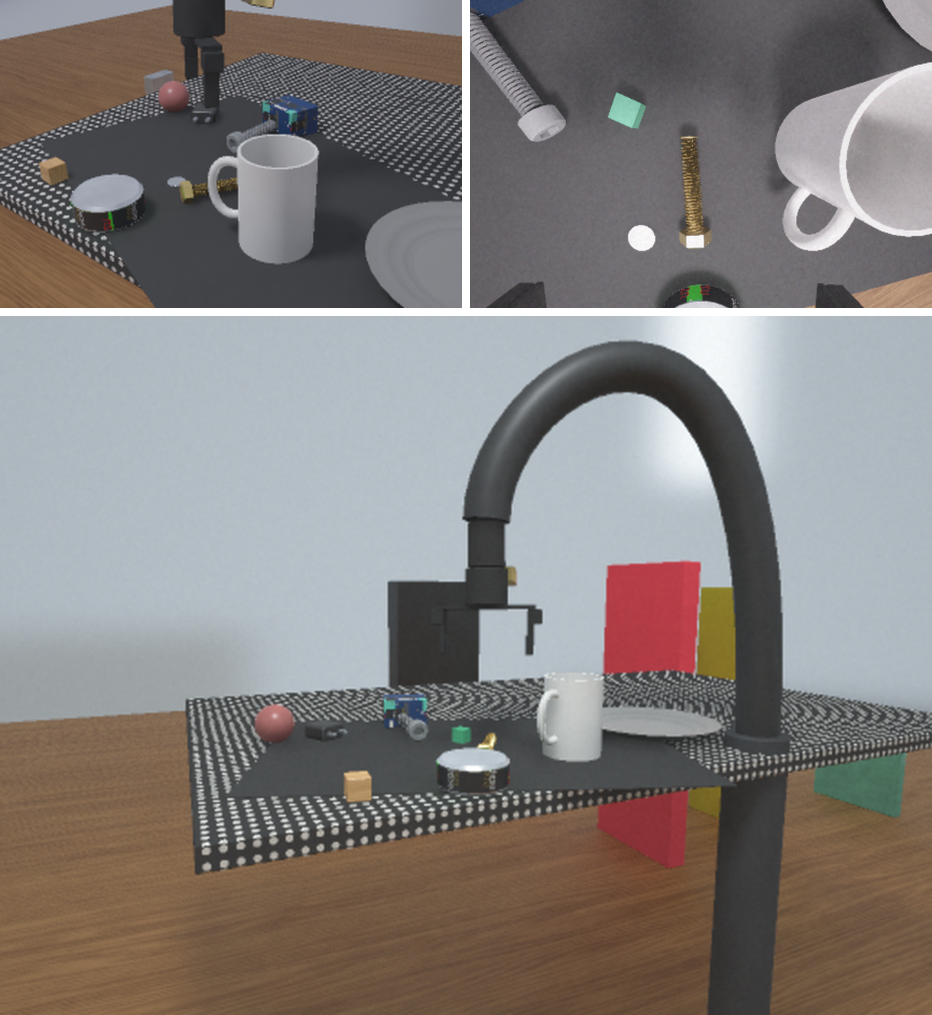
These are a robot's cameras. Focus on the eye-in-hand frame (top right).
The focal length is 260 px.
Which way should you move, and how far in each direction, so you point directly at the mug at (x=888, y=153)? The planar move that aligns the end effector with the mug at (x=888, y=153) is 15.0cm to the right and 5.4cm up.
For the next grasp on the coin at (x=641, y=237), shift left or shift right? In the photo, the coin at (x=641, y=237) is found to the left of the gripper.
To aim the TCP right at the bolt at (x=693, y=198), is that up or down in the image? In the wrist camera image, pointing straight at the bolt at (x=693, y=198) requires the gripper to move up.
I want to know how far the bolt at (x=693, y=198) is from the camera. The photo places the bolt at (x=693, y=198) at a depth of 22.2cm.
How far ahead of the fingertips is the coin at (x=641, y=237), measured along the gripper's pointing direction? The axial distance from the jaws to the coin at (x=641, y=237) is 14.0cm.
